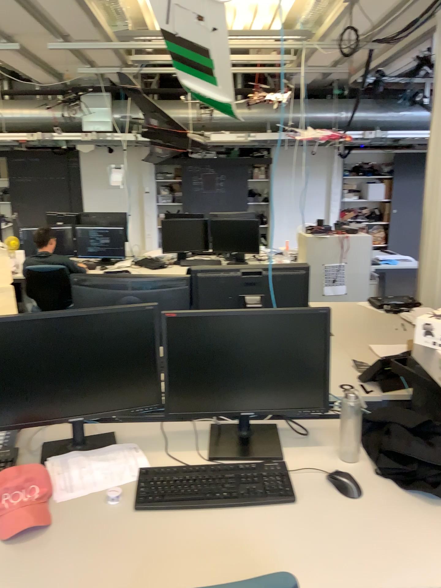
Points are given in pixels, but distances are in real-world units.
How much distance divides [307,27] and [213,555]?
4.31m

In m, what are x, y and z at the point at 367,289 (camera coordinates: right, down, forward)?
(1.39, 0.02, 4.59)

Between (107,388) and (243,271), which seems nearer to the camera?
(107,388)

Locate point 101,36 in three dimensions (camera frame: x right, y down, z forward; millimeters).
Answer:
(-1000, -2116, 4125)

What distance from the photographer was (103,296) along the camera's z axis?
7.41 feet

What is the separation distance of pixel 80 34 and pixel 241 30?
1350mm

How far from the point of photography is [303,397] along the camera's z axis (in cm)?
163

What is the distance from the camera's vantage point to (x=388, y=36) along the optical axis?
13.5ft

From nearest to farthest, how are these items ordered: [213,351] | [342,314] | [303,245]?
[213,351] → [342,314] → [303,245]

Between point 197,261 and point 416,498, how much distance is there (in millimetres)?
1355

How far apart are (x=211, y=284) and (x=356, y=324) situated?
121 centimetres

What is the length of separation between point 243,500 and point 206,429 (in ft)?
1.36

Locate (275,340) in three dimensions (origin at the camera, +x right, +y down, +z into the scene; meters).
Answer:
(0.18, 0.17, 1.61)

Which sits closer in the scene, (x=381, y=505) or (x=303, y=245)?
(x=381, y=505)

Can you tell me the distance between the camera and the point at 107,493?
4.61ft

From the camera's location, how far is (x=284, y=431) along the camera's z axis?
1.76 m

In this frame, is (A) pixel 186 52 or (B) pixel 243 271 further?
(B) pixel 243 271

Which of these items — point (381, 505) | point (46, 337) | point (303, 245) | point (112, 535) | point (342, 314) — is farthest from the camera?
point (303, 245)

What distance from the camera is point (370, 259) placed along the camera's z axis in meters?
4.67

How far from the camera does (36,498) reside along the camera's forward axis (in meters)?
1.32

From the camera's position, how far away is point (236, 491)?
1.40 m

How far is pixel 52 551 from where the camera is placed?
1196 millimetres

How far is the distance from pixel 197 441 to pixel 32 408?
558mm
